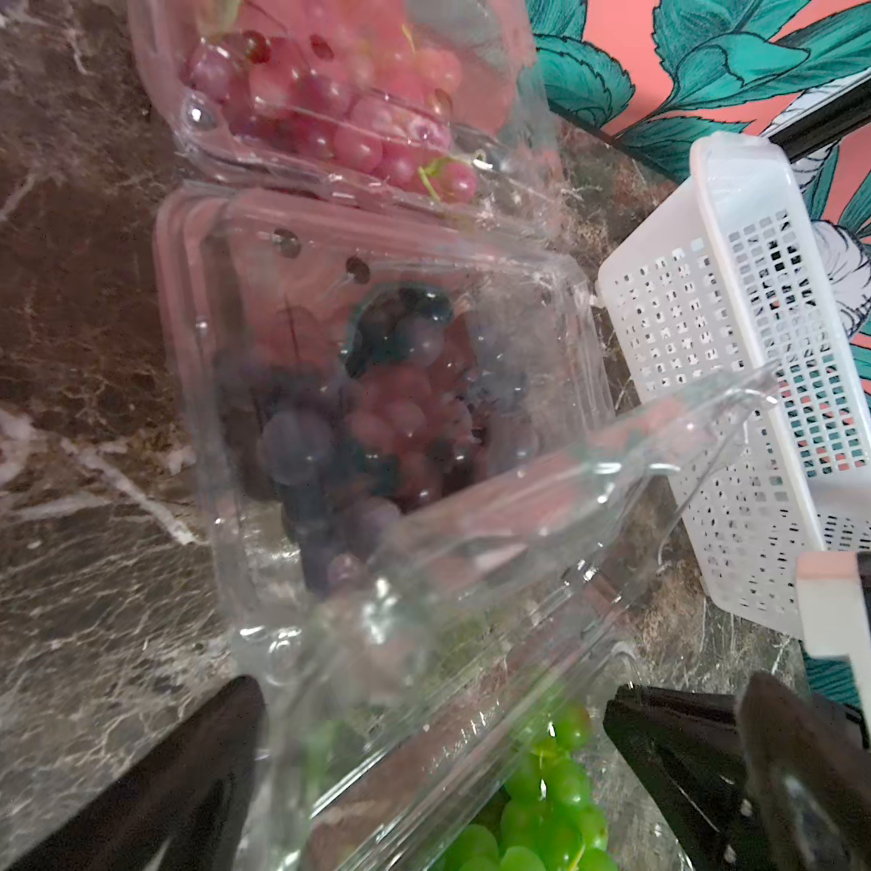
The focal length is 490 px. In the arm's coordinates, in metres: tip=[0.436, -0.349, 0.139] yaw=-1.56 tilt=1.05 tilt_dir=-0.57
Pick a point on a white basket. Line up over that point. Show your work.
White basket: at (716, 295)
Spot straight below the gripper: (272, 659)
Gap right in the picture ≈ 0.198 m
Gap up in the picture ≈ 0.182 m
Picture right, in the arm's axes = (cos(yaw), sin(yaw)) = (cos(-1.56), sin(-1.56)) = (0.011, -1.000)
Picture up, in the arm's axes = (-sin(yaw), cos(yaw)) = (1.000, 0.011)
Move = gap right * picture right + gap up * picture up = 0.198 * (0.011, -1.000) + 0.182 * (1.000, 0.011) = (0.184, -0.196) m
New position = tip + move = (0.436, -0.349) + (0.184, -0.196) = (0.620, -0.545) m
Length of the move = sqrt(0.184^2 + (-0.196)^2) = 0.269 m
Lined up before the move (within 0.02 m)? 0.269 >= 0.02, so no
